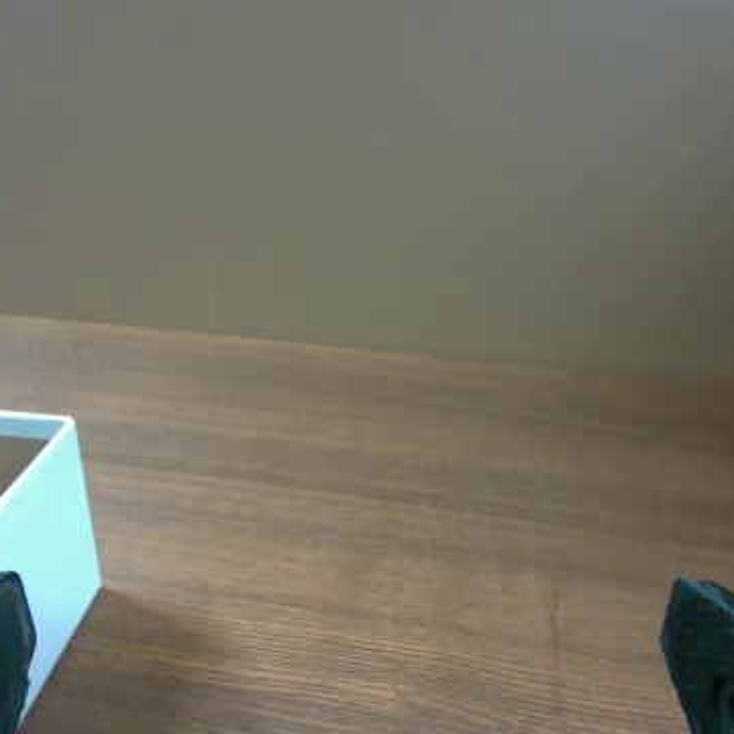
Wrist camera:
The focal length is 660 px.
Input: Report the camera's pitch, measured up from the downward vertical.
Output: 64°
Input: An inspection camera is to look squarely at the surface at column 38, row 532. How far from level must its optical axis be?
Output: 1°
